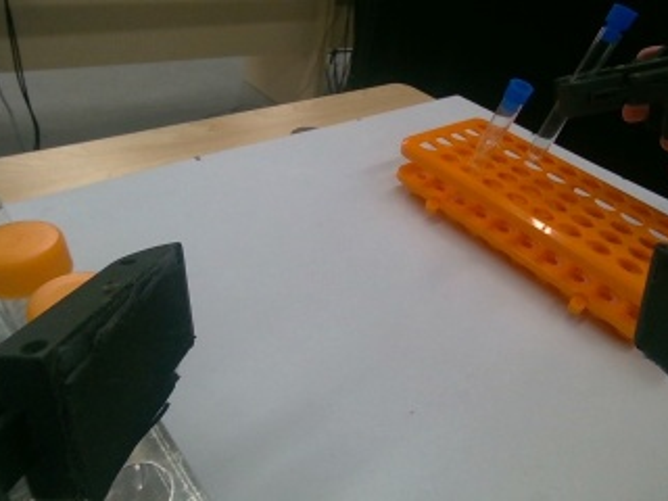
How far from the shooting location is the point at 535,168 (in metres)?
0.389

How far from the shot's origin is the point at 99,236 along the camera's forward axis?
31.3cm

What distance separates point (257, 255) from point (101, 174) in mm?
183

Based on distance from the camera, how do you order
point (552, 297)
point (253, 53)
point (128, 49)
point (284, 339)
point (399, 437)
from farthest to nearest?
point (253, 53)
point (128, 49)
point (552, 297)
point (284, 339)
point (399, 437)

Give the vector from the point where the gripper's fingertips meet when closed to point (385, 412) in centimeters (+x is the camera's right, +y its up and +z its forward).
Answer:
(1.0, -8.4, 12.9)

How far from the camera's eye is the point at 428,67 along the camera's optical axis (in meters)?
1.396

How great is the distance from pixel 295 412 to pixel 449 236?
20.1cm

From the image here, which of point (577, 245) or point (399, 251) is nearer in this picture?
point (577, 245)

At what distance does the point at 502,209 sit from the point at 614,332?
11.8 centimetres

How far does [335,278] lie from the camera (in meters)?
0.314

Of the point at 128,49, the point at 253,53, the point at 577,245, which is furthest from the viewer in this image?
the point at 253,53

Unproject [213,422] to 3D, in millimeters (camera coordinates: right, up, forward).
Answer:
(-58, -84, 224)

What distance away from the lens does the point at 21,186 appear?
37.7 centimetres

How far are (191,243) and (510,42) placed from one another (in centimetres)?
113.8

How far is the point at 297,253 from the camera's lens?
329 mm

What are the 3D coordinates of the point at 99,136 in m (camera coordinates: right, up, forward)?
(-0.840, 0.409, 1.683)

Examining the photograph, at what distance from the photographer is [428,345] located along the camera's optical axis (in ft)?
0.914

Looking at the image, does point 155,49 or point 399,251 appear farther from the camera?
point 155,49

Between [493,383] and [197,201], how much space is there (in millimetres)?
250

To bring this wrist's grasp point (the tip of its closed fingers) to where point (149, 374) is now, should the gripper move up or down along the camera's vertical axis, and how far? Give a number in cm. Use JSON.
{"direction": "down", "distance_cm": 1.8}

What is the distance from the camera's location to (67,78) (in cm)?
203.0

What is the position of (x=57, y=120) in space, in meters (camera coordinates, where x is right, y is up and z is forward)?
(-1.015, 0.481, 1.733)

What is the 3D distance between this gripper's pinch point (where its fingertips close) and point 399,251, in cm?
23.8

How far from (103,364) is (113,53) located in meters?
1.604

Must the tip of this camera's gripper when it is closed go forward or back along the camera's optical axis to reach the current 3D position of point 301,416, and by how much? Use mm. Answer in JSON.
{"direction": "forward", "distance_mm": 121}

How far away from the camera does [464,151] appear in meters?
0.392

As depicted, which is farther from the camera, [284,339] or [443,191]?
[443,191]
